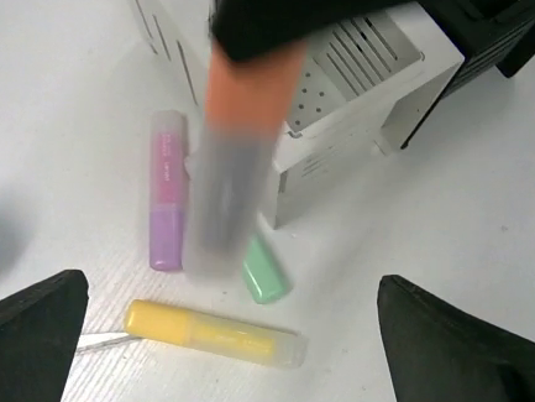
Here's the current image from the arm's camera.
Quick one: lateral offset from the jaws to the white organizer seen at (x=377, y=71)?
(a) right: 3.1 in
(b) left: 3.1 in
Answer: a
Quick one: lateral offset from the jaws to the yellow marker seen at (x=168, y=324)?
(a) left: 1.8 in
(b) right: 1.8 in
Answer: a
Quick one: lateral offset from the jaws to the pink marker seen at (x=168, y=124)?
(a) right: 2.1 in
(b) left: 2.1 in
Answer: b
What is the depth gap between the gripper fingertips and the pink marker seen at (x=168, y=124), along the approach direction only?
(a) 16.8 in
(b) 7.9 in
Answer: b
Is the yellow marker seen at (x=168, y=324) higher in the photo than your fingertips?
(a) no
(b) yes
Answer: a
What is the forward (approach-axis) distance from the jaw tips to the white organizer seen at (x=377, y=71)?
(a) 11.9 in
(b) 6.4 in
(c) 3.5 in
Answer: b
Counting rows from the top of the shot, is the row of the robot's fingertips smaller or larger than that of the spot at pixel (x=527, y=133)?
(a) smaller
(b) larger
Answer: b
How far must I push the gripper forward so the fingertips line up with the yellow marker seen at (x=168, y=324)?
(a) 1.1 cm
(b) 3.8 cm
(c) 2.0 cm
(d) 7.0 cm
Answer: d
